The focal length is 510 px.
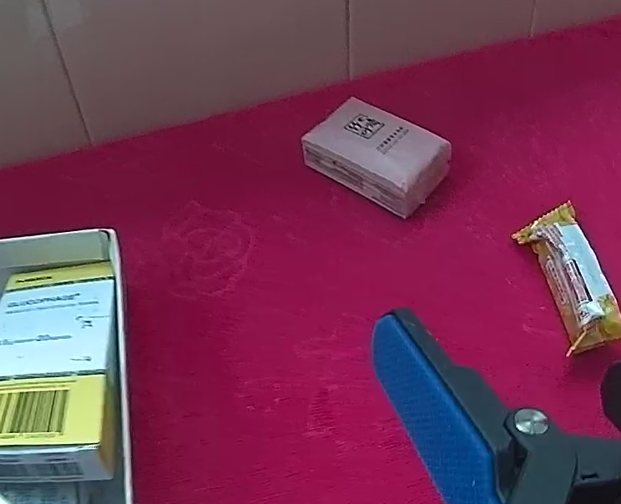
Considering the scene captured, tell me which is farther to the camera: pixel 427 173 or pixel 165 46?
pixel 165 46

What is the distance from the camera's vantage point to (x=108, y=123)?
0.31m

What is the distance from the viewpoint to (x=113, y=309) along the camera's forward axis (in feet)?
0.67

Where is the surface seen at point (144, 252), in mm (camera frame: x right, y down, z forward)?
(-86, 1, 260)

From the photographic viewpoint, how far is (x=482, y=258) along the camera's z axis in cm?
25.8

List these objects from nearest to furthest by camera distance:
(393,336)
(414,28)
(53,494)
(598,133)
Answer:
(393,336), (53,494), (598,133), (414,28)

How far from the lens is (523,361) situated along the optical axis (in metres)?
0.22

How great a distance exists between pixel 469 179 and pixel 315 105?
11.8cm

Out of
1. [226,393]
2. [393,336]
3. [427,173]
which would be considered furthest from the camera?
[427,173]

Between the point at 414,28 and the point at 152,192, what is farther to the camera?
the point at 414,28

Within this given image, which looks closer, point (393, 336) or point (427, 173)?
point (393, 336)

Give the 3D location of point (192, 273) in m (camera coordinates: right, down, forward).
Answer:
(-0.058, 0.011, 0.252)

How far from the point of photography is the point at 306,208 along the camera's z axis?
28.0 centimetres

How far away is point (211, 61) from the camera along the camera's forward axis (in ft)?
1.01

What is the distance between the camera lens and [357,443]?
20.0 cm

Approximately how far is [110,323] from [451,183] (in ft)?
0.66

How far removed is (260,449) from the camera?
0.20 meters

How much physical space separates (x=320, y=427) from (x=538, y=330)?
0.370 ft

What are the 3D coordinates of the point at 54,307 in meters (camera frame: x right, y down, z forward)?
(-0.106, 0.026, 0.197)

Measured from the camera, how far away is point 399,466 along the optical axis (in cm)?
19.4

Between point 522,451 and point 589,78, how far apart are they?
0.39 meters

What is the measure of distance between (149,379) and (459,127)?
0.791 feet

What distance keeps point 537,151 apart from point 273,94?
7.34 inches
